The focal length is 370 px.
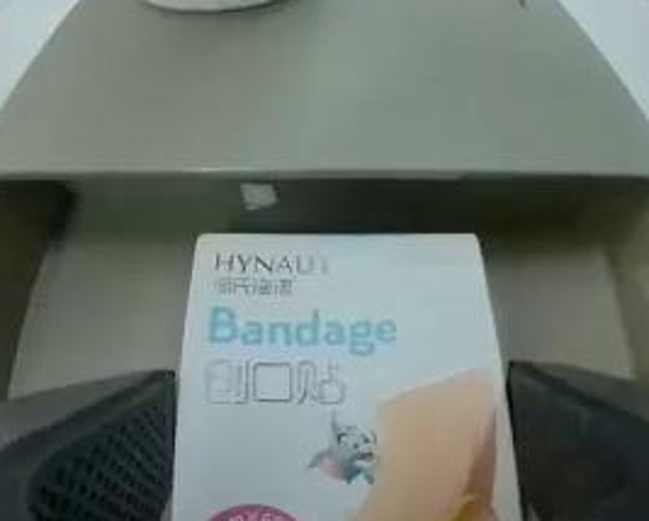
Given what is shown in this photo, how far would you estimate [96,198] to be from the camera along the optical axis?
12.5 cm

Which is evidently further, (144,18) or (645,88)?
(645,88)

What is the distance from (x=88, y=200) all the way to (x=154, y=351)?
6.9cm

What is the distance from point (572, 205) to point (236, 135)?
0.121 m

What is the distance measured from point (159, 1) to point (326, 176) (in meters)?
0.116

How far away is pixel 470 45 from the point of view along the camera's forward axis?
4.99 inches

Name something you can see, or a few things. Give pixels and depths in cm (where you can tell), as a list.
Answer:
- small package (336, 395)
- open grey container (69, 298): 11.8 cm

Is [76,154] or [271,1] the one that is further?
[271,1]

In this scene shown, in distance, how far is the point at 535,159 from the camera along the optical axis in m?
0.111

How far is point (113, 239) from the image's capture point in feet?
0.408

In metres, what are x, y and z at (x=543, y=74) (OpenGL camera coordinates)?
(0.088, 0.073, -0.119)

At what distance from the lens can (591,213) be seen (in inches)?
4.87

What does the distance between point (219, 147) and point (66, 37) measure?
0.101 meters

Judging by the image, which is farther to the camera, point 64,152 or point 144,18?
point 144,18

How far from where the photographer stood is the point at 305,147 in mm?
101

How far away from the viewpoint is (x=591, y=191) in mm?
108

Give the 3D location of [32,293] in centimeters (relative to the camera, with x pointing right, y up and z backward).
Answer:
(-10.8, -1.5, -11.9)

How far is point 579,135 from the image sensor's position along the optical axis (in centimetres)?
10.5
